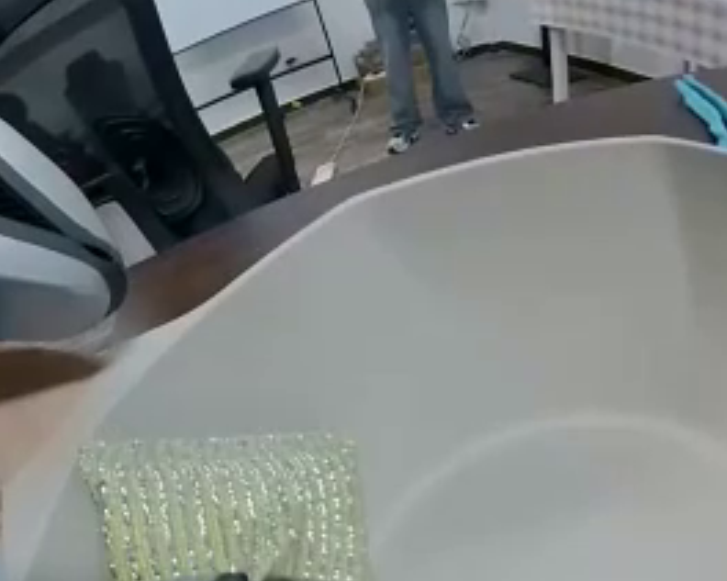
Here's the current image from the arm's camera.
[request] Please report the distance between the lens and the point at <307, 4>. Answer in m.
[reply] Approx. 2.936 m.
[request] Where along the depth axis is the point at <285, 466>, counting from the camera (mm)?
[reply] Approx. 117 mm.
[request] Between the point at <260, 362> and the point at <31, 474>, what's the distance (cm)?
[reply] Approx. 8.2 cm.
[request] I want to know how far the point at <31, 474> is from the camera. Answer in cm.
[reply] Approx. 8.7 cm.
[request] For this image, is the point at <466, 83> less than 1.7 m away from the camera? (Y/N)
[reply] N.
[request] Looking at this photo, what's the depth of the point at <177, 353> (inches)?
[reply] Approx. 4.7 in.
